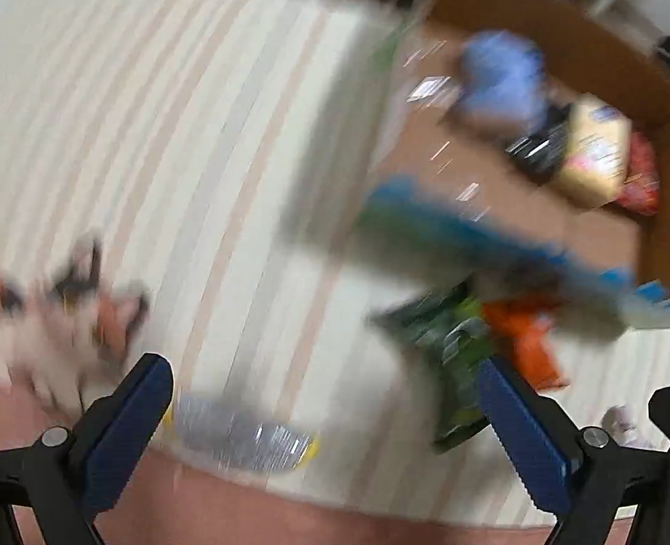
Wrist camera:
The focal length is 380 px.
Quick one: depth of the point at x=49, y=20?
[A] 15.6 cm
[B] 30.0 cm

B

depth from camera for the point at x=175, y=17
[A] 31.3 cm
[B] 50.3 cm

A

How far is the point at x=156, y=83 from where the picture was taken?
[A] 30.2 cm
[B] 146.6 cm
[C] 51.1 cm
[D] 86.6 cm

A

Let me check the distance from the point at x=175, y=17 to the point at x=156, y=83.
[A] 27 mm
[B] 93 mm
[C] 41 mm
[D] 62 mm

B

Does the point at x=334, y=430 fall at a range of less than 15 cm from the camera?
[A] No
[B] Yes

A

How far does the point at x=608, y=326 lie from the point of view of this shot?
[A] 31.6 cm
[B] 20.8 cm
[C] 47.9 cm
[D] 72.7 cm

A

